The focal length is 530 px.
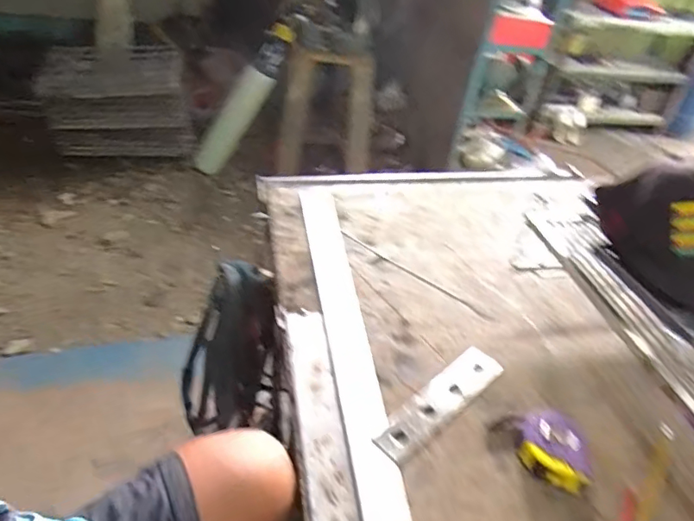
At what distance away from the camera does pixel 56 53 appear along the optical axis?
2479mm

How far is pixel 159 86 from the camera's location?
246.3cm

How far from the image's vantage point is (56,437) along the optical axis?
141.9 centimetres

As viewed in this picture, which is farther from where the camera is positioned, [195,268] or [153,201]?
[153,201]

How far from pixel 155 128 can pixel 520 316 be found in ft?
7.359

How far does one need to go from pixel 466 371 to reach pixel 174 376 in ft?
3.576

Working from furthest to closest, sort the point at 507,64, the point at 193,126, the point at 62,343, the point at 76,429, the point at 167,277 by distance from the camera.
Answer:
the point at 193,126 → the point at 507,64 → the point at 167,277 → the point at 62,343 → the point at 76,429

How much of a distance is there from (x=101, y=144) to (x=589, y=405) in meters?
2.457

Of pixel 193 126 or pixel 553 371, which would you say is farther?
pixel 193 126

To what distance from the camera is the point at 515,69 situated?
2.405m

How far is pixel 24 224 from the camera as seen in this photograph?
86.43 inches

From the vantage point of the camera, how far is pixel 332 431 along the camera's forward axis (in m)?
0.571

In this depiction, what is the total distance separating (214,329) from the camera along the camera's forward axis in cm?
109.0

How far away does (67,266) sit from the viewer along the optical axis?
6.306 ft

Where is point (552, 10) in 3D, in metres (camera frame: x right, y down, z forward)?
(0.931, -1.130, 2.392)

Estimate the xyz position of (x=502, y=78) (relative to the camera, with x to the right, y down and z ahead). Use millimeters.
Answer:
(713, -832, 2421)

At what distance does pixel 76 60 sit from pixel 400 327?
241.2 centimetres

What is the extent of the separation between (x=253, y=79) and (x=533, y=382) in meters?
1.997

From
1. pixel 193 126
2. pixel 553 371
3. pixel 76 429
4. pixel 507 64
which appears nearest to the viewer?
pixel 553 371

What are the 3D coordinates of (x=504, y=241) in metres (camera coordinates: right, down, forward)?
(0.261, -0.031, 0.877)

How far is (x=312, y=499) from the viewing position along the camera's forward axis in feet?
1.671

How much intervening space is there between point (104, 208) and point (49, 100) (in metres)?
0.617
